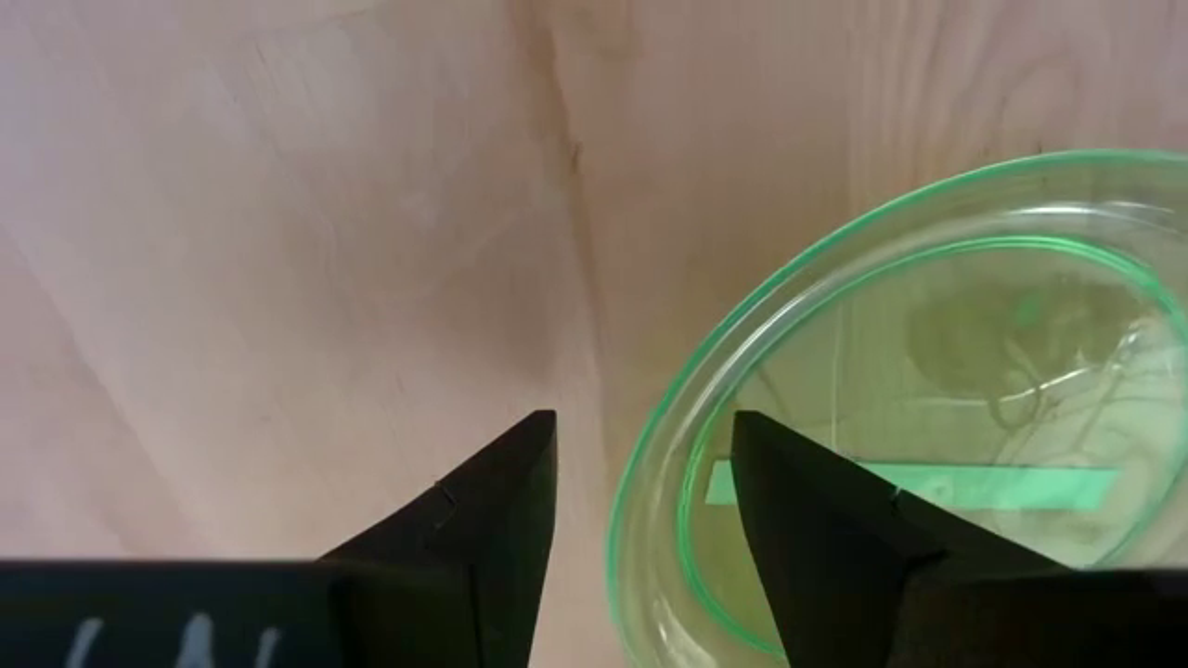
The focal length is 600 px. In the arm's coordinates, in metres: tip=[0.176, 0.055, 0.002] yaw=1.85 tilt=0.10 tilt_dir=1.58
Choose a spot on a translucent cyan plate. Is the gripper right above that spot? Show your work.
Translucent cyan plate: pixel (958, 342)
Spot straight below the gripper: (641, 405)
Offset right in the picture ≈ 0.066 m
Offset up in the picture ≈ 0.011 m
Picture right, in the arm's axes = (cos(yaw), sin(yaw)) = (cos(1.85), sin(1.85)) = (-0.276, 0.961)
Picture up, in the arm's axes = (-sin(yaw), cos(yaw)) = (-0.961, -0.276)
Move = offset right × picture right + offset up × picture up = 0.066 × (-0.276, 0.961) + 0.011 × (-0.961, -0.276) = (-0.029, 0.060) m
Target = tip + move = (0.176, 0.055) + (-0.029, 0.060) = (0.147, 0.115) m
Length of the move = √((-0.029)² + 0.060²) = 0.067 m
Lined up (within 0.02 m)? 0.067 ≥ 0.02, so no
